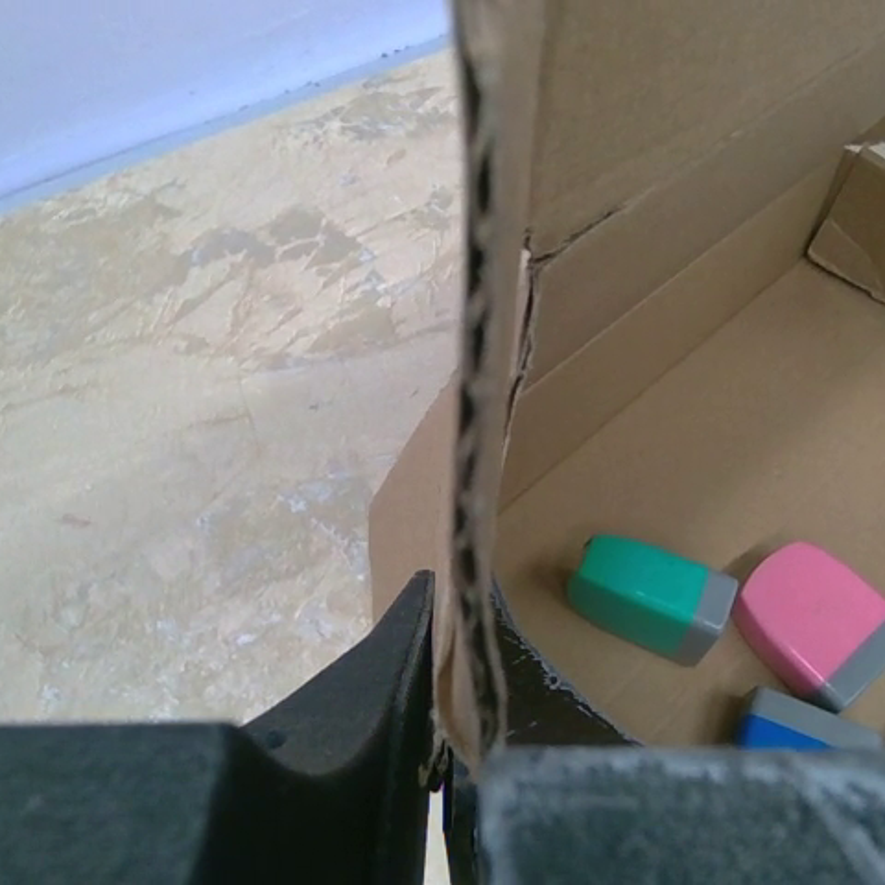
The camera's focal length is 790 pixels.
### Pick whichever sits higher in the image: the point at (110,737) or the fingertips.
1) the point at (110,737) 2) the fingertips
2) the fingertips

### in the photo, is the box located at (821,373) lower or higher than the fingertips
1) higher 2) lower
1) higher

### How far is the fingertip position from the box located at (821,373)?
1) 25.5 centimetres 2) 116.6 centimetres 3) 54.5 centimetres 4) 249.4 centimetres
1) 25.5 centimetres

